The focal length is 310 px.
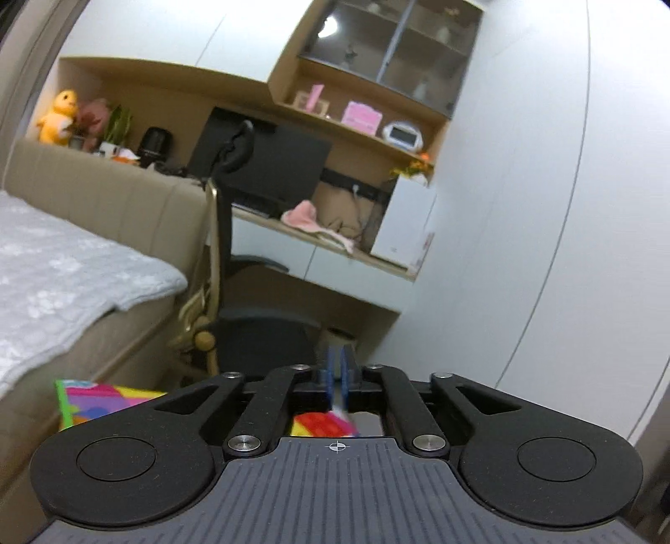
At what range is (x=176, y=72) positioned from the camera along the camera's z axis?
117.4 cm

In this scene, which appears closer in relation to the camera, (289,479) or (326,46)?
(289,479)

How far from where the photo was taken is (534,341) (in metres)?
0.581

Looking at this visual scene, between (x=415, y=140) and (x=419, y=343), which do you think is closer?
(x=419, y=343)

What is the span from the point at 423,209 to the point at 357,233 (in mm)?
514

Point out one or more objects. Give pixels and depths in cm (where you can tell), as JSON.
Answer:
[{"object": "desk", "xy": [327, 247], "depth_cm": 130.1}, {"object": "bed", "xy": [63, 272]}, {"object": "black office chair", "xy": [260, 331], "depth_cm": 109.7}]

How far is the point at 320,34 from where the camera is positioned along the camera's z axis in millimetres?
1408

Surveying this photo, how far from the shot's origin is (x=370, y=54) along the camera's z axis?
4.790 feet

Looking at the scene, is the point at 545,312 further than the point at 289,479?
Yes

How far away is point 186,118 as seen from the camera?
1.534m

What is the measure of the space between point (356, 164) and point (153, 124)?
1.303 meters

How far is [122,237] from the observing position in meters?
1.101

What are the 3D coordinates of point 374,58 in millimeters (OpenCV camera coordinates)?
(222, -1269, 1468)

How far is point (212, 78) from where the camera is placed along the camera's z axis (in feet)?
3.920

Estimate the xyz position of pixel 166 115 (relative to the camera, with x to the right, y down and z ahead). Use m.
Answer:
(-1.042, -0.995, 1.511)

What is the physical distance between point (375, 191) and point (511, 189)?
103.7 centimetres

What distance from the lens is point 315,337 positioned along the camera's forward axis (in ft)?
6.043

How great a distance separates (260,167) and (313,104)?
1.460 feet
